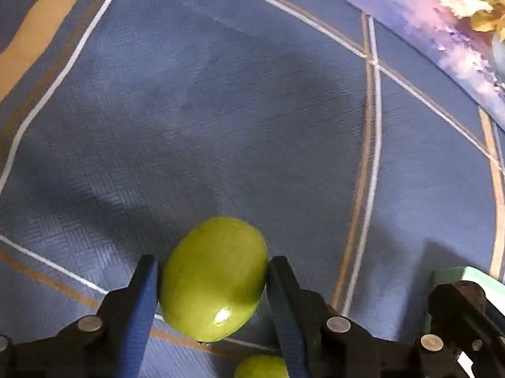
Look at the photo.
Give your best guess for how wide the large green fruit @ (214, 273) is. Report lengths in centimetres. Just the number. 3.6
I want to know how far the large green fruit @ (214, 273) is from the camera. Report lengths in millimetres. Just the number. 104
